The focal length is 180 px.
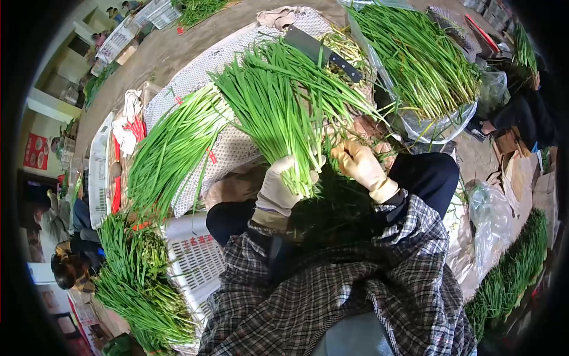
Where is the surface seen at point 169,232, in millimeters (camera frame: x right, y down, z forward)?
(-421, 181, 499)

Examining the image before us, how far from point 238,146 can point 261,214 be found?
182mm

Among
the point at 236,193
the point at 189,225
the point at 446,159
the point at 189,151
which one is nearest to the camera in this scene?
the point at 446,159

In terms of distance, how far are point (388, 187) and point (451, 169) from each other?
6.75 inches

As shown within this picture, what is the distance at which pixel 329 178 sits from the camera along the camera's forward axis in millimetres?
595

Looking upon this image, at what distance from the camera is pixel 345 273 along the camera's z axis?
26.4 cm

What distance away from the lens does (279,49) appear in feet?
1.406

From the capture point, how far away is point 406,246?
0.262 m

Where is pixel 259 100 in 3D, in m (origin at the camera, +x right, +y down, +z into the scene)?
(-0.080, -0.189, 0.398)

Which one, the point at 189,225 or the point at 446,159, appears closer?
the point at 446,159

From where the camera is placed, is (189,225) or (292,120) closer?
(292,120)

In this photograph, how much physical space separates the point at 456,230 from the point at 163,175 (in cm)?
127.0

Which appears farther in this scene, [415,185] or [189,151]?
[189,151]

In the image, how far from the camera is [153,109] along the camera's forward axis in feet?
1.644

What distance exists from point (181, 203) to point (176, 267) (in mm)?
222

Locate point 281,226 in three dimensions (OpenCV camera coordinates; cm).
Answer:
(-2.3, 9.3, 35.9)

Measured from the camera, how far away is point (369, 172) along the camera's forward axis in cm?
31.4

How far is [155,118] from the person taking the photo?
49.4cm

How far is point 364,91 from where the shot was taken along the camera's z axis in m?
0.402

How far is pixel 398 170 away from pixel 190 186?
0.586 metres

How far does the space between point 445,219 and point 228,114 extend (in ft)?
3.371

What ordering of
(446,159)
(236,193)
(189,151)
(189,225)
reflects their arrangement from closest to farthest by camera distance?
(446,159), (189,151), (189,225), (236,193)

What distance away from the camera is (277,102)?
38.3 centimetres
